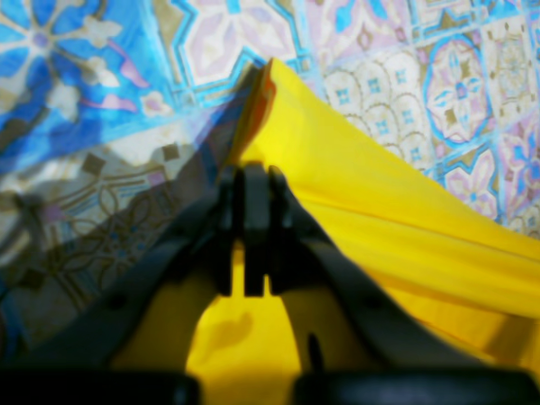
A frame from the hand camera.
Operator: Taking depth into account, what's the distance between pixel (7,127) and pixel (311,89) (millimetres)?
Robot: 152 millimetres.
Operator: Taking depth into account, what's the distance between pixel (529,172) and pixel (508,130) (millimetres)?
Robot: 62 millimetres.
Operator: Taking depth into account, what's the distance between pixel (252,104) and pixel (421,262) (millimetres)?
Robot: 153 millimetres.
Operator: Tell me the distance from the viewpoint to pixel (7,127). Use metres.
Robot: 0.114 metres.
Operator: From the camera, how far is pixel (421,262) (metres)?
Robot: 0.212 metres.
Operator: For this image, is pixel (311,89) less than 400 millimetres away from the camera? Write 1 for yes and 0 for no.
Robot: 1
